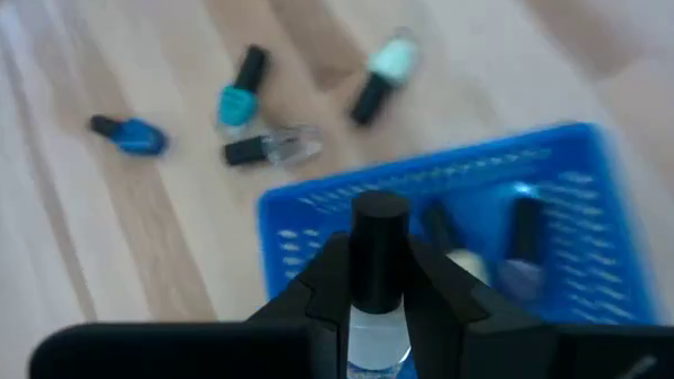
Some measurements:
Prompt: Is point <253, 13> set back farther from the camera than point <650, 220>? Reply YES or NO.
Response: YES

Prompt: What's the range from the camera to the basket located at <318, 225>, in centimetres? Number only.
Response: 21.4

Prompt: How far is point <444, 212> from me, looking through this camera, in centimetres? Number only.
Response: 19.8

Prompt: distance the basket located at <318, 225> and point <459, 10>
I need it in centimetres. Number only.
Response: 15.5

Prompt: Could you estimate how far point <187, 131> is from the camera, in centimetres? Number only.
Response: 26.0

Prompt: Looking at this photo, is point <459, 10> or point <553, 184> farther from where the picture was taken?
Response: point <459, 10>

